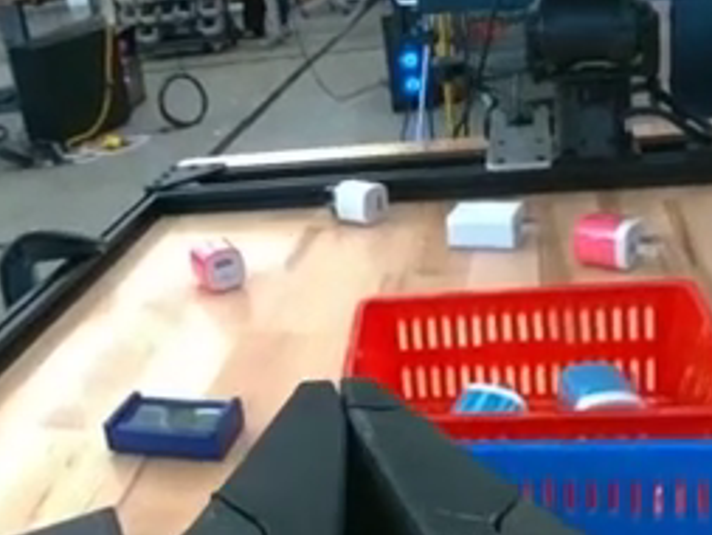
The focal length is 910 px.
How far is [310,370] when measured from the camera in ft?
1.677

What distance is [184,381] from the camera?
0.510 metres

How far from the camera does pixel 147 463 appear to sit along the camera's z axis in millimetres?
438

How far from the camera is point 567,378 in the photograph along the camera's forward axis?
41.8 cm

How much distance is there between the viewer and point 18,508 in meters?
0.412

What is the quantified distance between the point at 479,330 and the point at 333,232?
0.279 meters

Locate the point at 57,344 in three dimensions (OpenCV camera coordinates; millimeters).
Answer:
(-193, 50, 569)

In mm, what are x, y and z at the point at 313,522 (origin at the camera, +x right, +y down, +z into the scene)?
(-3, 20, 70)

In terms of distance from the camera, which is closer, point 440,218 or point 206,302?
point 206,302

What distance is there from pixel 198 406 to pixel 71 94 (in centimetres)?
396.3

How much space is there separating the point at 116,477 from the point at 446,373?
0.167 metres

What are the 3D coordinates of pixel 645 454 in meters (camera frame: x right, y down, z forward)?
(0.096, 0.063, 0.318)

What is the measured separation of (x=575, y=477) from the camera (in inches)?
12.74

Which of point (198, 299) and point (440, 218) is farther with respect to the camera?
point (440, 218)

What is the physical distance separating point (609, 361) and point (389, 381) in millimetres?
103

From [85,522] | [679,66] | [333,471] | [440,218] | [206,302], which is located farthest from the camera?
[679,66]

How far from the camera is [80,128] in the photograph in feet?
13.762

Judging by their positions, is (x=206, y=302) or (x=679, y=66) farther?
(x=679, y=66)

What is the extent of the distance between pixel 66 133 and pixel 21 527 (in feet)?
13.184

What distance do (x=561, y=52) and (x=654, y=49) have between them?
0.296 ft

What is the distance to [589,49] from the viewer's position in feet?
2.237

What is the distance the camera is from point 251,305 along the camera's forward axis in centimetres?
59.6

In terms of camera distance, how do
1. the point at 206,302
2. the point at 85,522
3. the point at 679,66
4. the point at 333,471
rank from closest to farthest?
the point at 333,471, the point at 85,522, the point at 206,302, the point at 679,66
